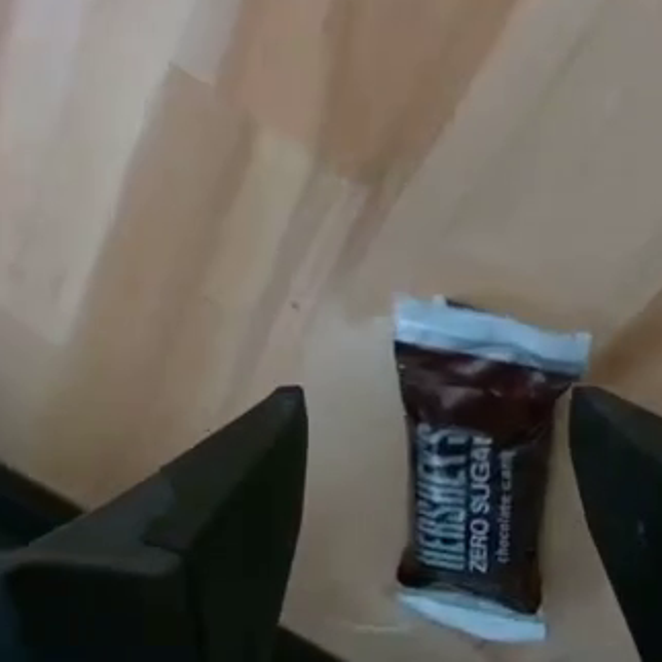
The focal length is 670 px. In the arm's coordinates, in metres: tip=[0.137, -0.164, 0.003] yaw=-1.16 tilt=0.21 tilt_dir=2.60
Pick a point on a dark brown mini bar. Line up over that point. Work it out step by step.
Dark brown mini bar: pixel (467, 494)
Where the gripper would land: (444, 398)
Offset right in the picture ≈ 0.005 m
Offset up in the picture ≈ -0.021 m
Picture right, in the arm's axes = (cos(yaw), sin(yaw)) = (cos(-1.16), sin(-1.16)) = (0.399, -0.917)
Picture up, in the arm's axes = (-sin(yaw), cos(yaw)) = (0.917, 0.399)
Move = offset right · picture right + offset up · picture up = 0.005 · (0.399, -0.917) + (-0.021) · (0.917, 0.399) = (-0.017, -0.013) m
Goal = tip + move = (0.137, -0.164) + (-0.017, -0.013) = (0.120, -0.177) m
Length of the move = √((-0.017)² + (-0.013)²) = 0.021 m
Already lined up (within 0.02 m)? 0.021 ≥ 0.02, so no
